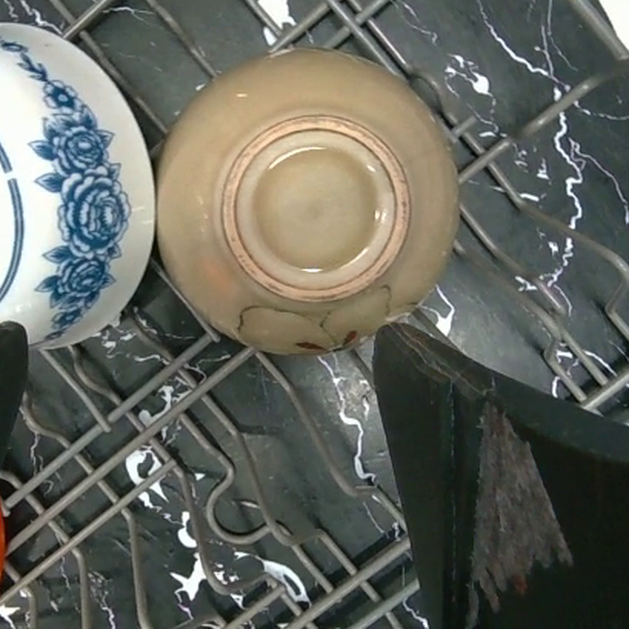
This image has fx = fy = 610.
Is the tan bowl @ [309, 176] on the left or right of the gripper as seen in the photo?
=> right
what's the forward distance to the tan bowl @ [309, 176] from the fingertips along the gripper's pointing direction
In centimetres, please.
=> 4.7
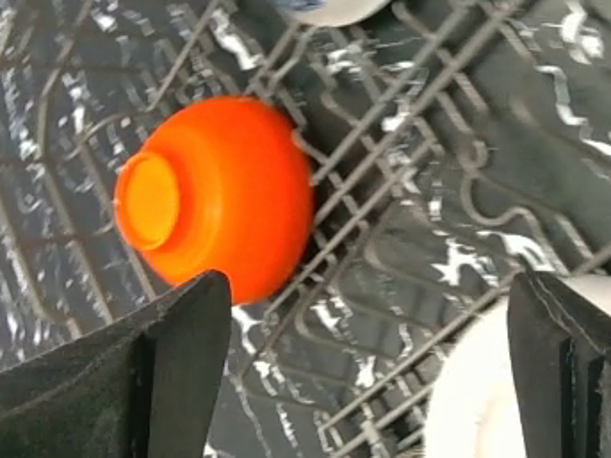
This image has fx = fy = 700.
Is the bowl @ [214, 195] on the left or right of the gripper as seen in the photo?
=> left
what's the forward distance to the bowl @ [214, 195] from the fingertips along the gripper's pointing direction
In centimetres, please.
=> 13.0
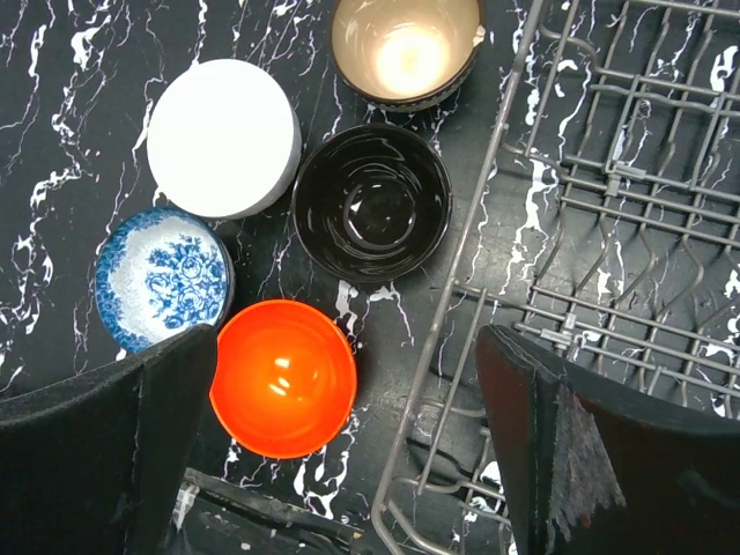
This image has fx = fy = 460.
Is the blue-and-white bowl @ [165, 268] on the left or right of the gripper as seen in the photo?
=> left
what's the forward distance to the blue-and-white bowl @ [165, 268] from the fingertips along the gripper's pointing direction
In centimetres, please.
=> 17.9
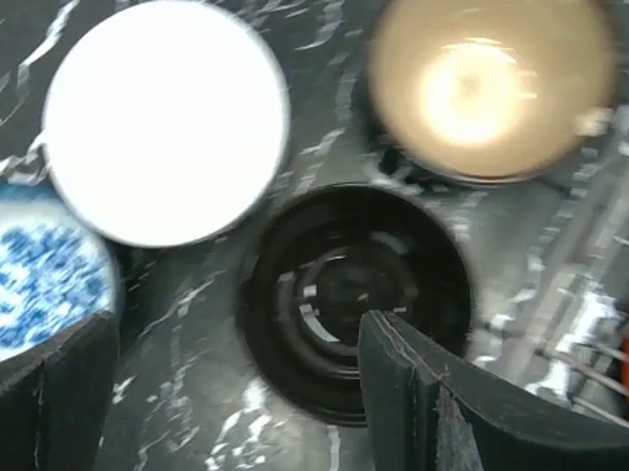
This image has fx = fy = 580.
Is the black bowl @ [348, 251] on the left or right of the gripper as seen in the photo?
=> right
what's the forward distance to the blue-and-white bowl @ [8, 269] from the fingertips along the gripper's pointing direction
In centimetres, please.
=> 12.8
